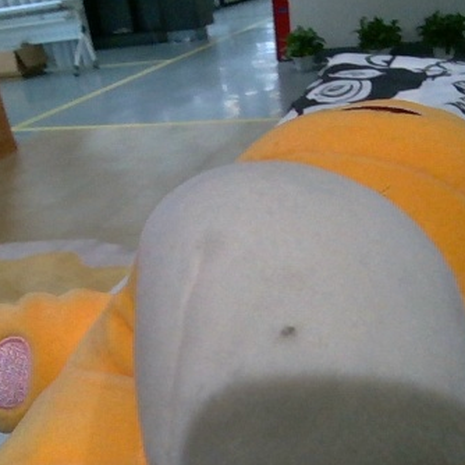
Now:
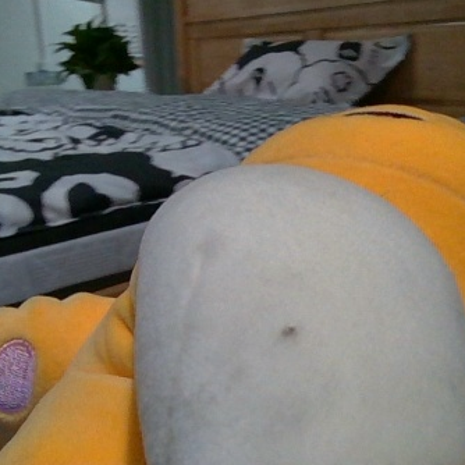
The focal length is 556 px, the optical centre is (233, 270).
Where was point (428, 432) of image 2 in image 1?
moved
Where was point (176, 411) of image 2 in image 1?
moved
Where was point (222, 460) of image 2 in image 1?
moved
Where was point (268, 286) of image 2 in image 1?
moved
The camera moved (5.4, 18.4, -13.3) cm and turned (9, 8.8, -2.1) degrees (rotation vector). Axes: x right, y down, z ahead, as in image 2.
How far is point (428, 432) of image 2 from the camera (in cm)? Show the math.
Match in image 1: it moved, so can't triangulate
Depth by eye ≈ 7.2 cm
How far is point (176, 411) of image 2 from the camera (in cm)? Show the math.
Match in image 1: it moved, so can't triangulate
Depth by eye ≈ 7.5 cm
